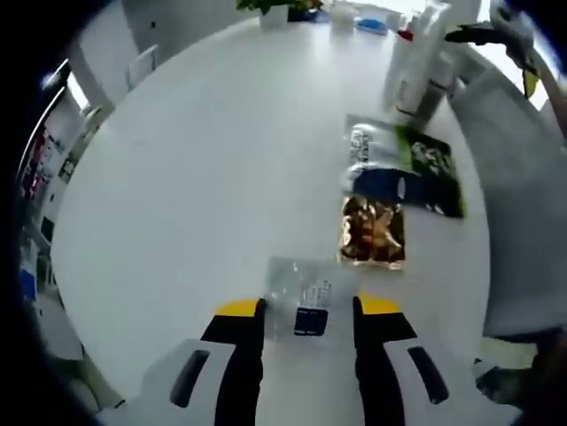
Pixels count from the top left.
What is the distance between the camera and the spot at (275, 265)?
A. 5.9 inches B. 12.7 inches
A. 5.9 inches

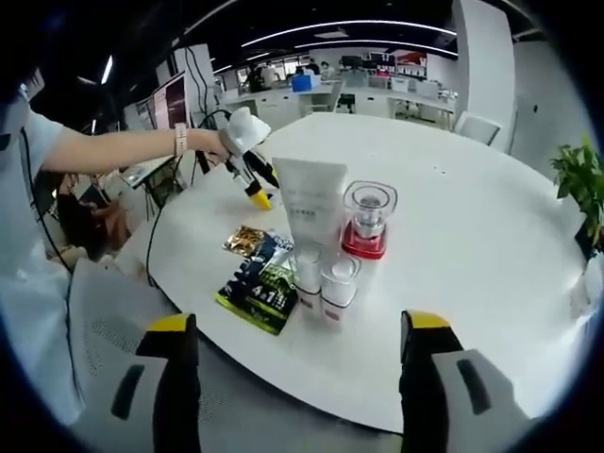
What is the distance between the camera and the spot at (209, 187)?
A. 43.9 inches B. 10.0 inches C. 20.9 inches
C. 20.9 inches

